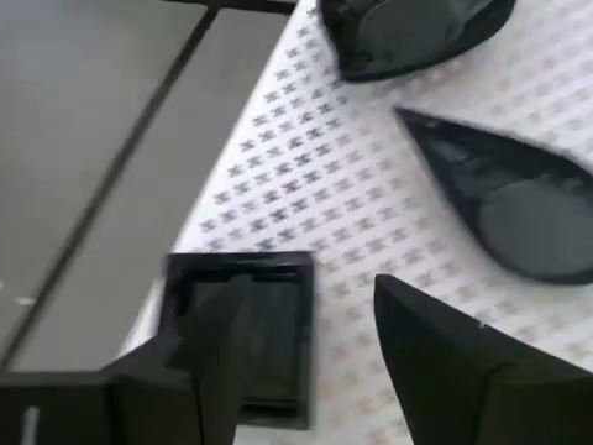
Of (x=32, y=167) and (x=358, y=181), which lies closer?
(x=358, y=181)

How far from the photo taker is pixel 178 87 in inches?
62.96

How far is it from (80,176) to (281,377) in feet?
5.35

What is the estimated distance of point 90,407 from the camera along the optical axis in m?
0.03

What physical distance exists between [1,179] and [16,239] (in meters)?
0.32

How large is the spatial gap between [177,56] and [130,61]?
8.98 inches

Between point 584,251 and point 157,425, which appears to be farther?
point 584,251

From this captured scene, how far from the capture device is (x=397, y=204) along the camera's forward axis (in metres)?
0.18

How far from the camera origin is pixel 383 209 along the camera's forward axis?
0.18m

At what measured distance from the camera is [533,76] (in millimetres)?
187

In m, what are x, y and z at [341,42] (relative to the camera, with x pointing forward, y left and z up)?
(0.187, -0.021, 0.084)

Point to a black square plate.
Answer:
[251,314]

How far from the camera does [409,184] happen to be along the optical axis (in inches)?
7.15

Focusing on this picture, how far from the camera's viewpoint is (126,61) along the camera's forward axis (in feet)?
5.64

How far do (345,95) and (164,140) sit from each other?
4.672ft

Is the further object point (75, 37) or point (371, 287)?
point (75, 37)

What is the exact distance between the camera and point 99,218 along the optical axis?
1433 mm

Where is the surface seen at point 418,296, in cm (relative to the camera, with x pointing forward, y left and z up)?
(8.9, -2.7, -1.6)
